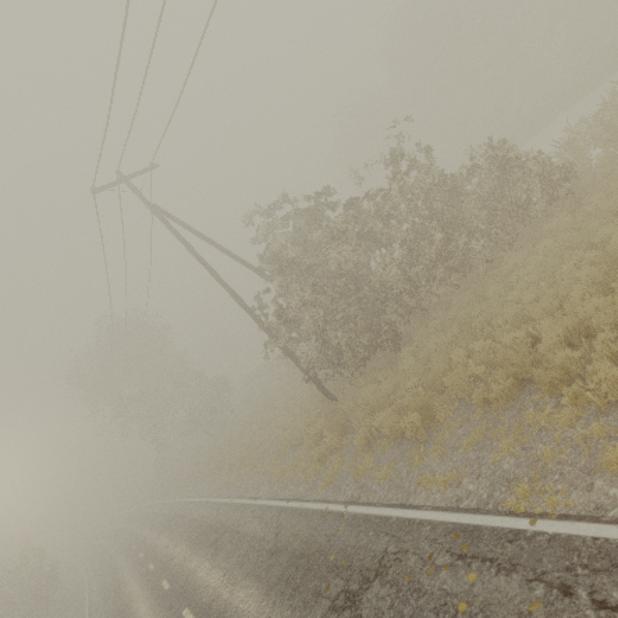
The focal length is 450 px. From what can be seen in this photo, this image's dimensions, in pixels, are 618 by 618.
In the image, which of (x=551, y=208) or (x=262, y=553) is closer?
(x=262, y=553)

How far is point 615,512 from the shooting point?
4612 millimetres

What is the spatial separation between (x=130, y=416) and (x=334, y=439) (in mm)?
29062

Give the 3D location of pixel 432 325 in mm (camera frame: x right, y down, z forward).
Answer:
(4128, 541, 14455)

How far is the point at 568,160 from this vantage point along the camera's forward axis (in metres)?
15.1

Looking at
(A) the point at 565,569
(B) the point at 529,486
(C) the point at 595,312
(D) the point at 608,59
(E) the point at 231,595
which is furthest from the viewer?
(D) the point at 608,59

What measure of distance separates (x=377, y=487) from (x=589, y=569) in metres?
5.71

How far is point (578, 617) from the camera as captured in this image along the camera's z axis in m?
3.93

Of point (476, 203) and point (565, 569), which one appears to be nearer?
point (565, 569)

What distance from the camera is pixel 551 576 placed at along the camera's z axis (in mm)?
4485

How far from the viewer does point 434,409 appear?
9385 millimetres

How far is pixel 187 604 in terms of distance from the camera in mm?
12768

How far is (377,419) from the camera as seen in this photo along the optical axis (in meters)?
11.7

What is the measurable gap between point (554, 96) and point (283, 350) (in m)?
29.0

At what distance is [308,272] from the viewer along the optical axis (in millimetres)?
17463

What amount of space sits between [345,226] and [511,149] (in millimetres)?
6085

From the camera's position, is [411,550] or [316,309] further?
[316,309]

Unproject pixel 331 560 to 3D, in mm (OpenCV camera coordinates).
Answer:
(463, 4865, 8388)

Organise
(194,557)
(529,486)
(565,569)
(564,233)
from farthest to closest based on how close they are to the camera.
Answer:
(194,557) > (564,233) > (529,486) > (565,569)

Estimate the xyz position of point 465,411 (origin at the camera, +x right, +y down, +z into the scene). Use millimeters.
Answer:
(3366, 2192, 9153)
